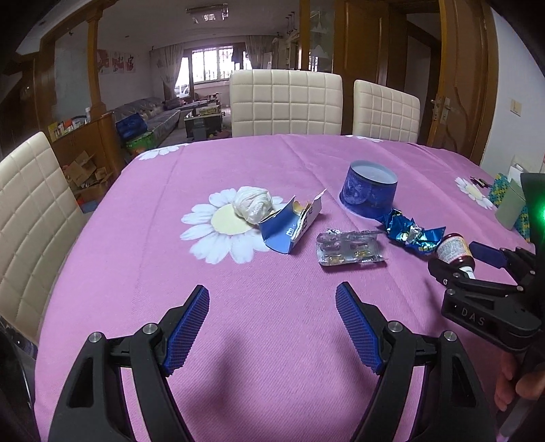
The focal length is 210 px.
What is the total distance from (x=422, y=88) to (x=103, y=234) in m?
3.439

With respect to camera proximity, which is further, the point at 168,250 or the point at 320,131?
the point at 320,131

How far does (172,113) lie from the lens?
3400 millimetres

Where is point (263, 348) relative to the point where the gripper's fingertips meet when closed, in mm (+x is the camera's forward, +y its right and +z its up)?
(8, -7, -52)

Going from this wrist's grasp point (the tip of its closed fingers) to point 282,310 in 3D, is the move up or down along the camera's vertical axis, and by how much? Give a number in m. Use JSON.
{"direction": "down", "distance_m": 0.030}

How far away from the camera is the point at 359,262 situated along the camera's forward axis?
19.8 centimetres

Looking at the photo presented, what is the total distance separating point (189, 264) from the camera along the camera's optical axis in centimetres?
19.6

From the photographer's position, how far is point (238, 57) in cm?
407.0

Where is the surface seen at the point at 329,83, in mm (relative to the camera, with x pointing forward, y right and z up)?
(582, 198, 518)

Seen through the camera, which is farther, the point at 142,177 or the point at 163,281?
the point at 142,177

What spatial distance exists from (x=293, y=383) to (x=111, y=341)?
0.383 ft

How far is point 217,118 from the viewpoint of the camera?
109.61 inches

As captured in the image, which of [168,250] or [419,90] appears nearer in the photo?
[168,250]

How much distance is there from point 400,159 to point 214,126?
3057mm

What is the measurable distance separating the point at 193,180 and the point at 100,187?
1.996 meters

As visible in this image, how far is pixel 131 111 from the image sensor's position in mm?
2794

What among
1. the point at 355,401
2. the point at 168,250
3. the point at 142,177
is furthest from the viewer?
the point at 142,177

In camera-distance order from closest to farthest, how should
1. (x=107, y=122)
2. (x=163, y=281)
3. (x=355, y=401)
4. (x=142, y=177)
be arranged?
(x=355, y=401) < (x=163, y=281) < (x=142, y=177) < (x=107, y=122)

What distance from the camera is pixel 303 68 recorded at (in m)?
1.494

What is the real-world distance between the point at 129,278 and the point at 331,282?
0.203 meters

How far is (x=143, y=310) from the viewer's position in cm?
15.3

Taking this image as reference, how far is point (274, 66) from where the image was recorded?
379.4cm

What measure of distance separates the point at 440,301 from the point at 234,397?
0.694 feet

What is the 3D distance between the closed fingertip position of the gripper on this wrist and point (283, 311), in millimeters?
45

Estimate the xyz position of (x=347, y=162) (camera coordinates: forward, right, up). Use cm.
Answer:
(39.3, 15.2, 14.1)

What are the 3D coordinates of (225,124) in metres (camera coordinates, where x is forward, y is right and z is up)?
(3.519, -0.895, 2.024)

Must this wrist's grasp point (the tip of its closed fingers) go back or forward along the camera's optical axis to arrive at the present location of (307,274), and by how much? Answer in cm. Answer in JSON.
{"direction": "forward", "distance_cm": 6.0}
